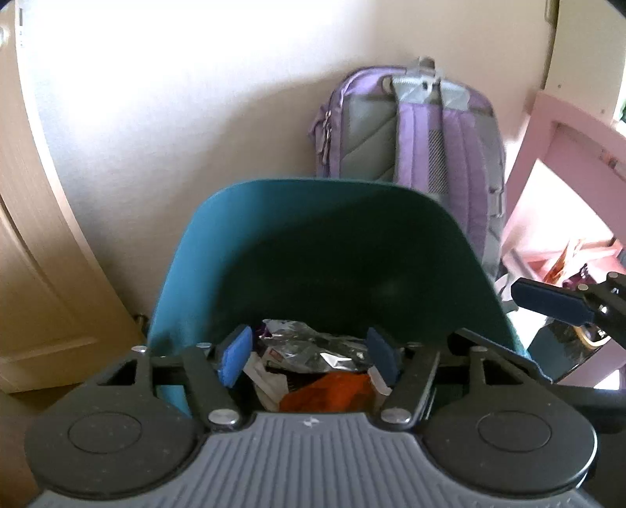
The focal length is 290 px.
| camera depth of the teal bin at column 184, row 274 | 198 mm |
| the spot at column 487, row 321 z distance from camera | 174 mm |
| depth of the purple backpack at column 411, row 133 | 360 mm |
